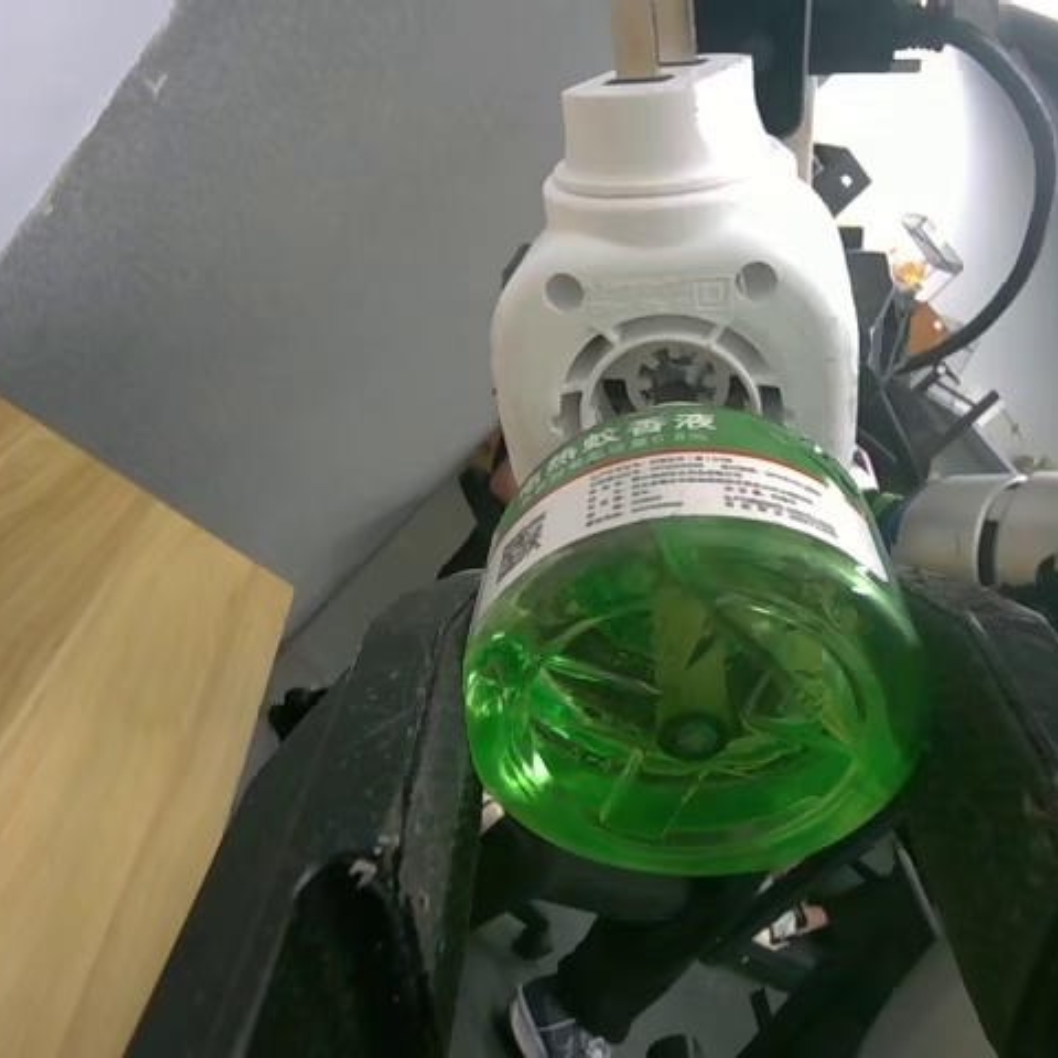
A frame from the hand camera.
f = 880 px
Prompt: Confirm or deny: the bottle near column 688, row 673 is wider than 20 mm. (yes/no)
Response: yes

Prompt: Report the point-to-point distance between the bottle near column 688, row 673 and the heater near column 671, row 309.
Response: Roughly 52 mm in a straight line.

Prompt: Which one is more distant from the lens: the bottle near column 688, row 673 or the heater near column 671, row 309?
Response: Looks like the heater.

